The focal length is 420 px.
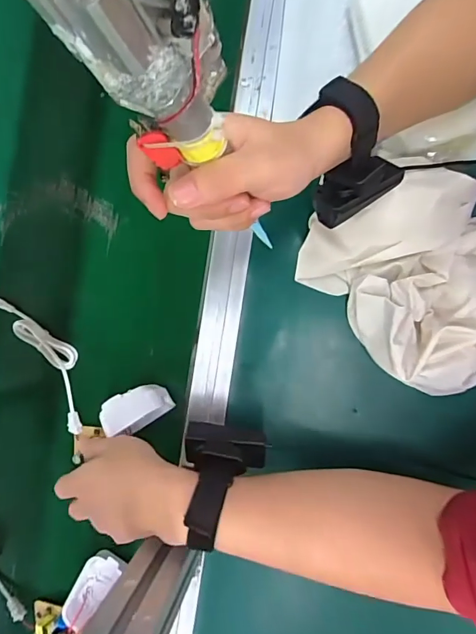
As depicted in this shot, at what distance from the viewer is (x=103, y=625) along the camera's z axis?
0.27 metres

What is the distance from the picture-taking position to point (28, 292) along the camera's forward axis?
47.7 centimetres

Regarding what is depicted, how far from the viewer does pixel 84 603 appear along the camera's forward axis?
45.7 centimetres

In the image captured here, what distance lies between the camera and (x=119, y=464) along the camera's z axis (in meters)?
0.37

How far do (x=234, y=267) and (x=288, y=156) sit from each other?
0.650 ft

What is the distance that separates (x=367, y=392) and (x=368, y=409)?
1.6cm

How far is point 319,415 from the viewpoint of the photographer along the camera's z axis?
43.3cm

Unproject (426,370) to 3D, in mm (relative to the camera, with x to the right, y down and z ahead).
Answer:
(157, 43, 366)

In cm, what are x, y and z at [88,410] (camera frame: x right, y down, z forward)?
(-16.1, 10.0, 45.8)

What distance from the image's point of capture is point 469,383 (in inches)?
14.78

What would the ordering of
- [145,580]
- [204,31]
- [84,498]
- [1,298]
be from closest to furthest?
[204,31] < [145,580] < [84,498] < [1,298]

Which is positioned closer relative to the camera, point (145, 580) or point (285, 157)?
point (285, 157)

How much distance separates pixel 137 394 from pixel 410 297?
0.27 meters

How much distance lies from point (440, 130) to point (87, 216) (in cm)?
36.8

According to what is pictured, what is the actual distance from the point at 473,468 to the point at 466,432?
0.03 m

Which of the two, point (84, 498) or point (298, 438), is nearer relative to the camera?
point (84, 498)

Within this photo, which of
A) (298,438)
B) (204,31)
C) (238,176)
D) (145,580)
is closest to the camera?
(204,31)

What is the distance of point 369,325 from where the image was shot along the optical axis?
382 mm

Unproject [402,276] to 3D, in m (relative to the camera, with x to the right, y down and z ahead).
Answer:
(0.148, -0.038, 0.389)

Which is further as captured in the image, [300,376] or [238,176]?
[300,376]

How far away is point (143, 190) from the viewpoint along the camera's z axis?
9.56 inches

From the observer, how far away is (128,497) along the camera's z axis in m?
0.35
